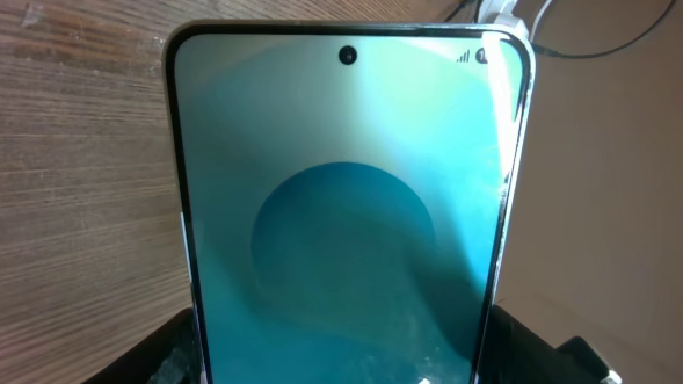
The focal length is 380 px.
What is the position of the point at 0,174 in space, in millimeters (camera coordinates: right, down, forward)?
(-121, -6, 132)

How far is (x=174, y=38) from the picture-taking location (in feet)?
0.229

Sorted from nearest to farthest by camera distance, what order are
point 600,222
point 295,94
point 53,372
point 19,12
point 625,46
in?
point 295,94
point 19,12
point 53,372
point 625,46
point 600,222

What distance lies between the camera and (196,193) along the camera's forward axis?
0.079 meters

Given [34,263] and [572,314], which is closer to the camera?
[34,263]

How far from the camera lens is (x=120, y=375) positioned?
0.064 m

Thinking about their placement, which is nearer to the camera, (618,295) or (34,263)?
(34,263)

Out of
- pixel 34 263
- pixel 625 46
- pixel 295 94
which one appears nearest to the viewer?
pixel 295 94

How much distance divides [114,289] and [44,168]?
0.291 feet

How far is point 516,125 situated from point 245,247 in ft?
0.201

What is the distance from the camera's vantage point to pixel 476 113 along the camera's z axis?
73 millimetres

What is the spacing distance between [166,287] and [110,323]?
0.117ft

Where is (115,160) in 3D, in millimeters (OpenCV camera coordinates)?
(-99, -14, 164)

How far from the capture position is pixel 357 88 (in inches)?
2.87

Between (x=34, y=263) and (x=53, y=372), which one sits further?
(x=53, y=372)

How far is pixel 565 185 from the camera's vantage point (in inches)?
30.01

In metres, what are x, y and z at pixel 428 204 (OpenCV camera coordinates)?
(0.018, 0.003, 0.079)

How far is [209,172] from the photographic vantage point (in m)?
0.077

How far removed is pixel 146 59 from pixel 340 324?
0.132 metres

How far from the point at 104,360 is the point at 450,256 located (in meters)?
0.243

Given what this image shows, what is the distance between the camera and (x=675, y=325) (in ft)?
2.304

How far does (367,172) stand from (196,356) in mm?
64

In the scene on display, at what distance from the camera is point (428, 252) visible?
8.2cm
